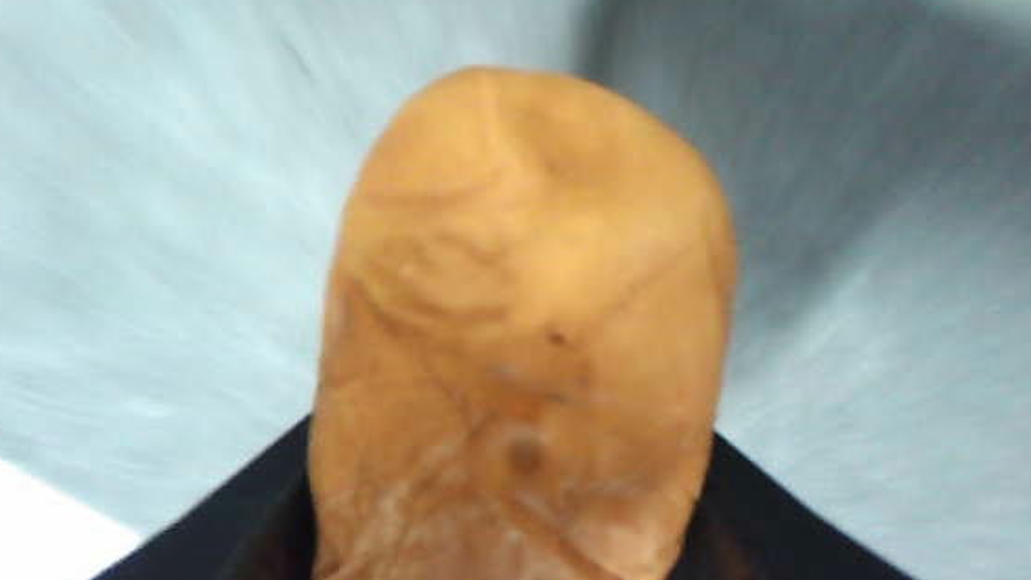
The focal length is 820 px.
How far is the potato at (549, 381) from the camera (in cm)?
9.2
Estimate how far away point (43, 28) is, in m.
0.196
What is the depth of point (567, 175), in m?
0.092
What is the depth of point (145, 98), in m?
0.195
